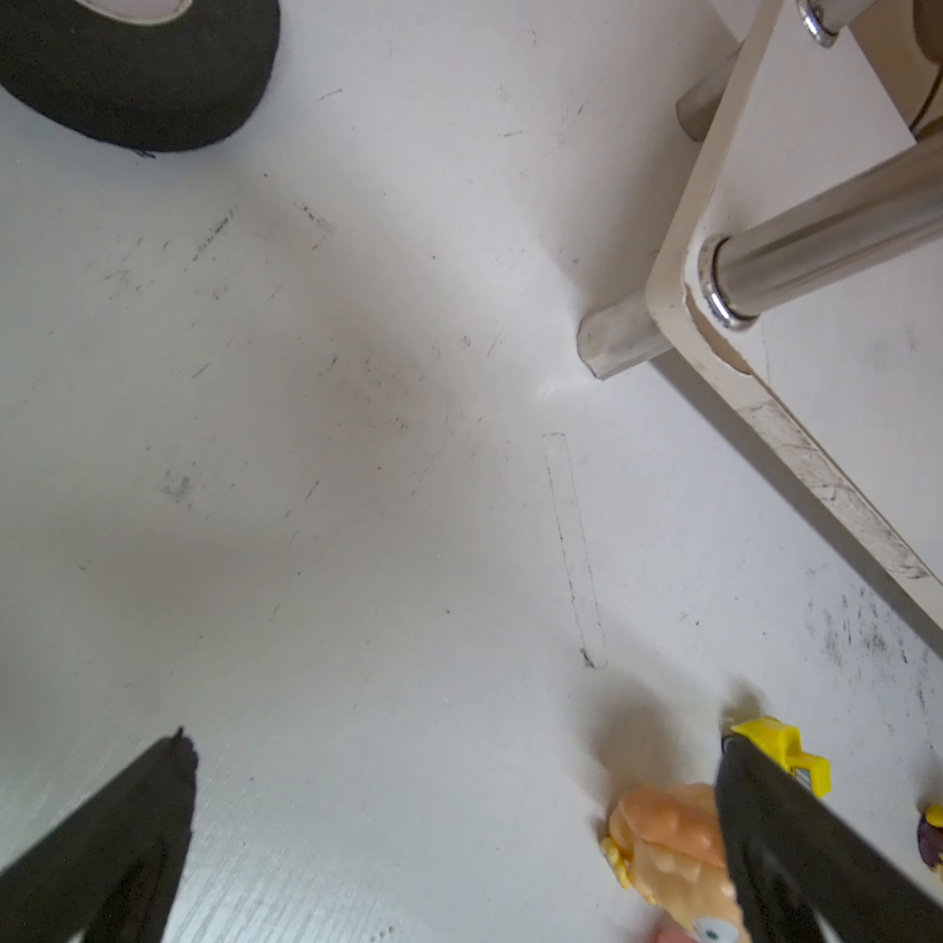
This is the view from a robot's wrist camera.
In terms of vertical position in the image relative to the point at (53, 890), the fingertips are further up.
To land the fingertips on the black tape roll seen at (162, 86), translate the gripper 81 millimeters left, 111 millimeters up and 111 millimeters forward.
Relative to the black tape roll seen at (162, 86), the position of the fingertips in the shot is lower.
